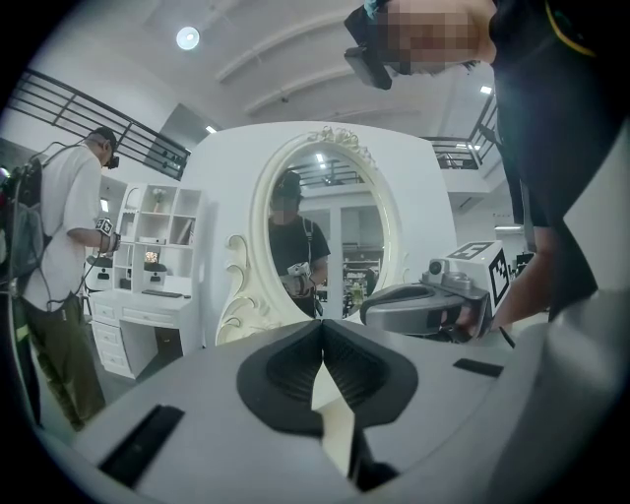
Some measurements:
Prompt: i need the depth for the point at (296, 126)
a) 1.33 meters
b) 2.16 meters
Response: a

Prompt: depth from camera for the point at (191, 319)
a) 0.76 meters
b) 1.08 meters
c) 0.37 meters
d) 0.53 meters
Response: b

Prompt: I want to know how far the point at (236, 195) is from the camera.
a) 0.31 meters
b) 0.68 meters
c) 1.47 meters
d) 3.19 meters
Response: c

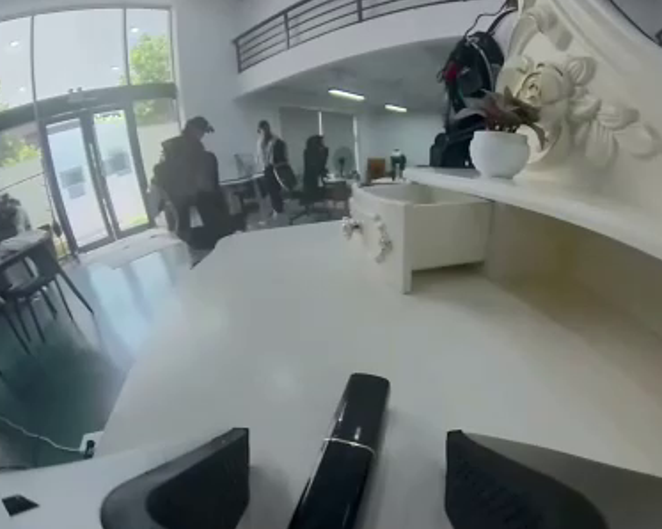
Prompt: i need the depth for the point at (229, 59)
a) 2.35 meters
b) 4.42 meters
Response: b

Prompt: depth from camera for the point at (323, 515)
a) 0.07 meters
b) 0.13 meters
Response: a

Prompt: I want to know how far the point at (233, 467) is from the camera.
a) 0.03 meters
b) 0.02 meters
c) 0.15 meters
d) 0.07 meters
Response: d

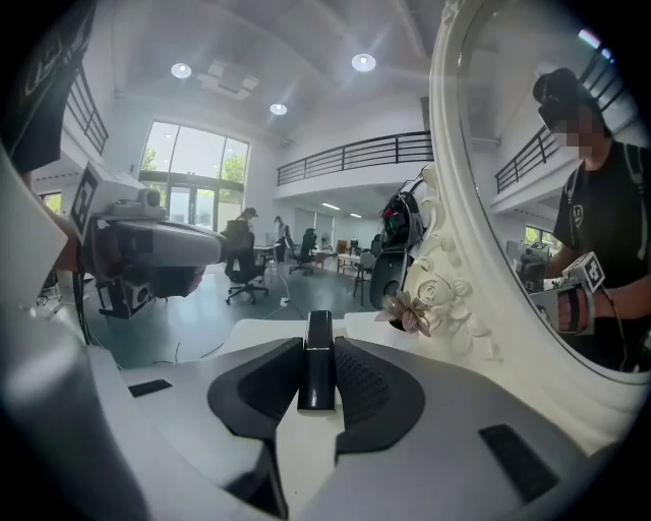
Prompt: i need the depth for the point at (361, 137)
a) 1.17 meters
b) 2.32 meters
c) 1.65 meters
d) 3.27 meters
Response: d

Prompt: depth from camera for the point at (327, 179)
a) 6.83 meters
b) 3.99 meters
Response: b

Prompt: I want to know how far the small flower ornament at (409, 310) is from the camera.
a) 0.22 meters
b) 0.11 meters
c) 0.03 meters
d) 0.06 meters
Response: a

